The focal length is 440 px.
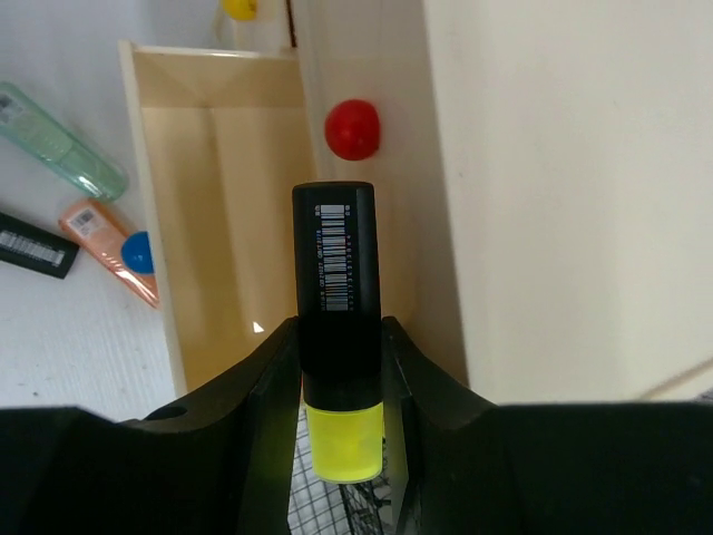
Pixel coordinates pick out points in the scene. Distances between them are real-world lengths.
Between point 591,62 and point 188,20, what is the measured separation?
27.3 cm

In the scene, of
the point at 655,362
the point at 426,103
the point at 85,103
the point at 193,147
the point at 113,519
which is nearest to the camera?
the point at 113,519

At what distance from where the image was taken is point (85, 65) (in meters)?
0.274

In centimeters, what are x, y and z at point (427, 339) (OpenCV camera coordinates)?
(2.1, 2.1, 13.3)

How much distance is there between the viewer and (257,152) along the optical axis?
0.239 metres

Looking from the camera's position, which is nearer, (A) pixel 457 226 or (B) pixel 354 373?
(A) pixel 457 226

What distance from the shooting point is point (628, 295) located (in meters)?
0.146

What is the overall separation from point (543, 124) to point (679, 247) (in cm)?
7.8

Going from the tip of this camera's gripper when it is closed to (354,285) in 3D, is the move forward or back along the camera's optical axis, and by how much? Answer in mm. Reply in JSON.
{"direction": "back", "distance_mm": 19}

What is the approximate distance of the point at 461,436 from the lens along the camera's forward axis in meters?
0.041

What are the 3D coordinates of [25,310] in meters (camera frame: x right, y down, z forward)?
(-0.206, 0.024, 0.268)

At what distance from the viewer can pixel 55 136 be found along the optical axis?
0.259 m

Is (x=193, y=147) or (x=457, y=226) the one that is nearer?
(x=457, y=226)

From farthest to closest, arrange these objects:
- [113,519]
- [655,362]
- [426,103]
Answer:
[655,362]
[426,103]
[113,519]

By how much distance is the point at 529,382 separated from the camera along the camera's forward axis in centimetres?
12.8

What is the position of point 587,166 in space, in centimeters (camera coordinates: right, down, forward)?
(7.0, -3.2, 13.4)

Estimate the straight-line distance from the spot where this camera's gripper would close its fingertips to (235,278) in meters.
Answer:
0.106

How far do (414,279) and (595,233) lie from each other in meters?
0.059

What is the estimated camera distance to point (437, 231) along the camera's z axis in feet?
0.390

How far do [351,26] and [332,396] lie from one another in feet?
0.379

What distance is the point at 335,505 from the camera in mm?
371

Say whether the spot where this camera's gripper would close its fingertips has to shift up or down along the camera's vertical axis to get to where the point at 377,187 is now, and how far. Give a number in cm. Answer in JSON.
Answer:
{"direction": "up", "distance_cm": 4.6}

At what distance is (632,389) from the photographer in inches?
5.87

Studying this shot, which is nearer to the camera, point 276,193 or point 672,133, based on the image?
point 672,133

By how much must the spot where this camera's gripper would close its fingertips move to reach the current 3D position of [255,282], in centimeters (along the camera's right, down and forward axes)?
(-5.1, -1.3, 9.1)

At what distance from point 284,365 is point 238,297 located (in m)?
0.141

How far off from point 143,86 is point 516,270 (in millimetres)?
167
